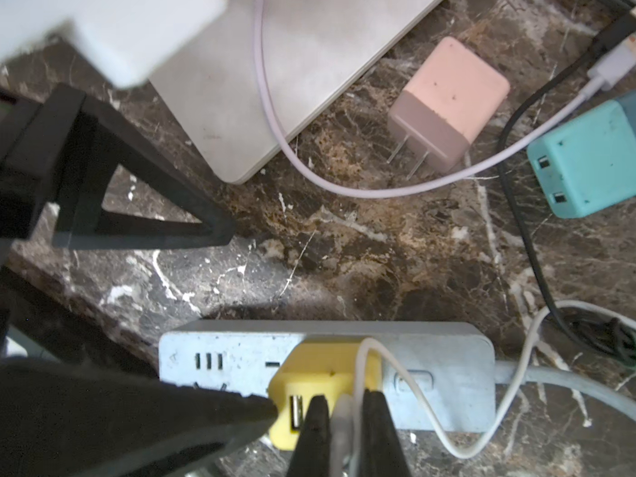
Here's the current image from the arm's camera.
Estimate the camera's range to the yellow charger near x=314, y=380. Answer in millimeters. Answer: 111 millimetres
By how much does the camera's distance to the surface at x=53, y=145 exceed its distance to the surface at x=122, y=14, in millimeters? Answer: 44 millimetres
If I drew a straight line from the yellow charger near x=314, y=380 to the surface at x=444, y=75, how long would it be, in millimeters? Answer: 137 millimetres
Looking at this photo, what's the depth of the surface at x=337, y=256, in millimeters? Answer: 180 millimetres
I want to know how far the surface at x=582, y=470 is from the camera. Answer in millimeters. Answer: 153 millimetres
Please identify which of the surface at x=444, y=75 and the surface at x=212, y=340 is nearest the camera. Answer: the surface at x=444, y=75
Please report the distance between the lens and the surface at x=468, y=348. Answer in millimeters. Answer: 140 millimetres
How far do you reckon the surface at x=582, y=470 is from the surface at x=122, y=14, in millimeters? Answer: 256 millimetres
